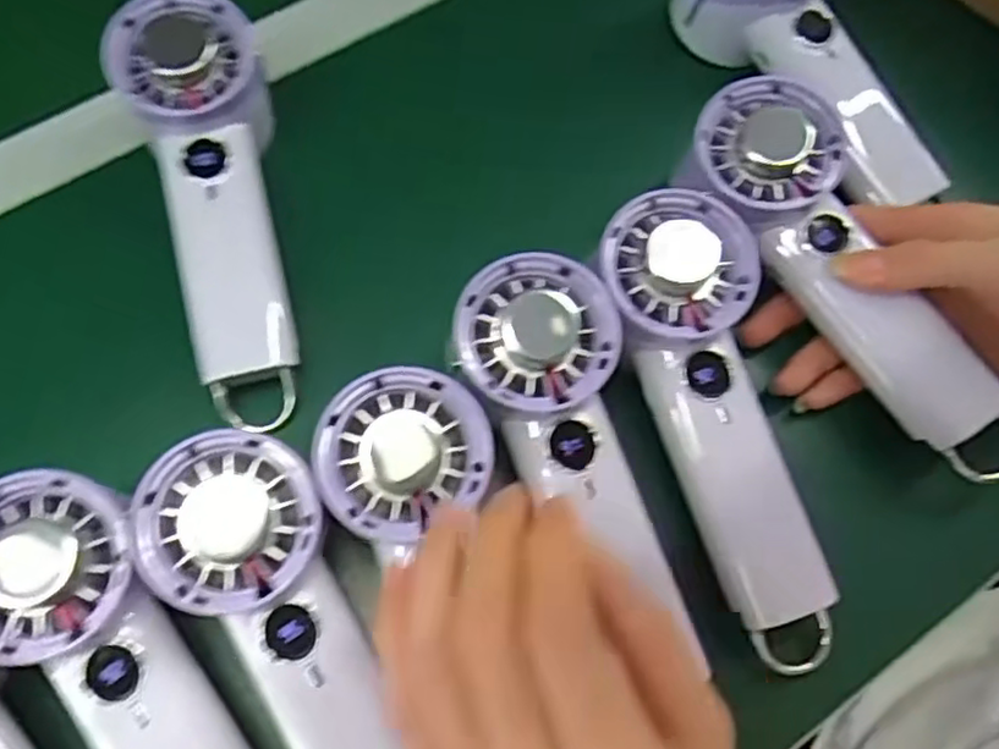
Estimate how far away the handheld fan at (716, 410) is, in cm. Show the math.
Edge pixels: (653, 189), (820, 666)
True size ≈ 20.7 cm
Apparent size = sqrt((820 - 653)^2 + (666 - 189)^2) = 505 px
Focal length ≈ 780 px
Depth = focal length * true size / apparent size = 780 * 20.7 / 505 = 32.0 cm
